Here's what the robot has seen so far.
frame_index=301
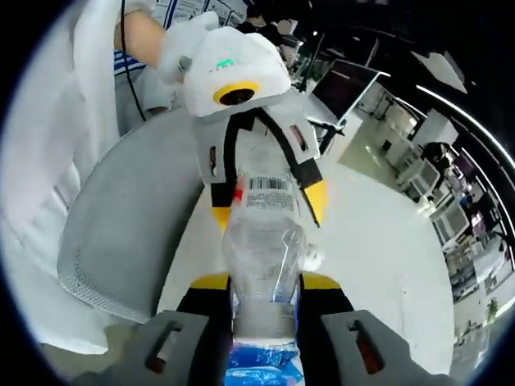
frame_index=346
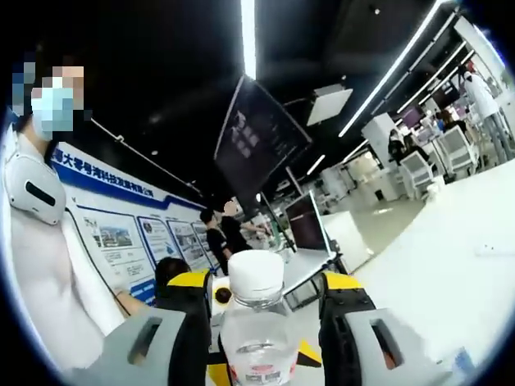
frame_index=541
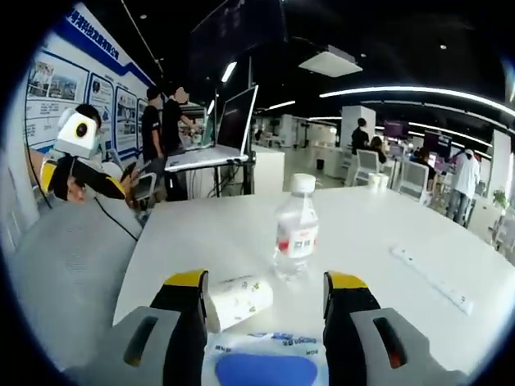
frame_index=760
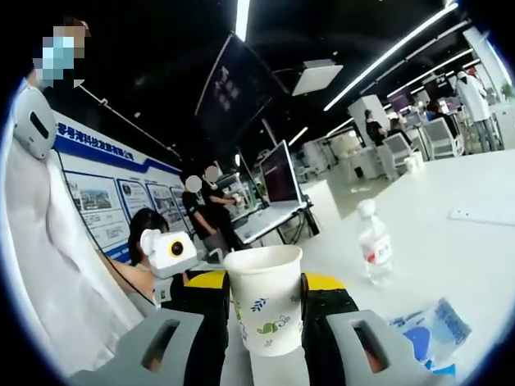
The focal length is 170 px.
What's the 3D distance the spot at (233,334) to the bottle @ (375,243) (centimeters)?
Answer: Roughly 34.7cm in a straight line.
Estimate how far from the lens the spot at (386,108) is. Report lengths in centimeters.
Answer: Close to 390.1cm.
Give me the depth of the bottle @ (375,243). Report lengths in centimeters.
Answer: Roughly 23.5cm from the viewpoint.
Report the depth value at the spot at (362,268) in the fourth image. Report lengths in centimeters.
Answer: It's roughly 32.4cm from the lens.
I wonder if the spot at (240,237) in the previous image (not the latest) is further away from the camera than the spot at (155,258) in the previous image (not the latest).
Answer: Yes
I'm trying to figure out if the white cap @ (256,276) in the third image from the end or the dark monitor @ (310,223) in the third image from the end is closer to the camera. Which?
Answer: It looks like the white cap is nearer.
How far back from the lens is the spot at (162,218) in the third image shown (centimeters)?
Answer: Approximately 44.2cm.
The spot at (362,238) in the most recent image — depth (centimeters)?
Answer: 25.8cm from the camera.
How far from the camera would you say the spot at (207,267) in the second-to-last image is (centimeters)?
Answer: Its depth is about 28.7cm.
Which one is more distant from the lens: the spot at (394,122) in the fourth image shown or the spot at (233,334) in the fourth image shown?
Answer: The spot at (394,122) in the fourth image shown, I'd say.
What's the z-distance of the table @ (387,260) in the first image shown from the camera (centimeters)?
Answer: I'd say 36.7cm.
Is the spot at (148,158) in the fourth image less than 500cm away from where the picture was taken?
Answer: Yes
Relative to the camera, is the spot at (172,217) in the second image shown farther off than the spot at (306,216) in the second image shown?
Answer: Yes
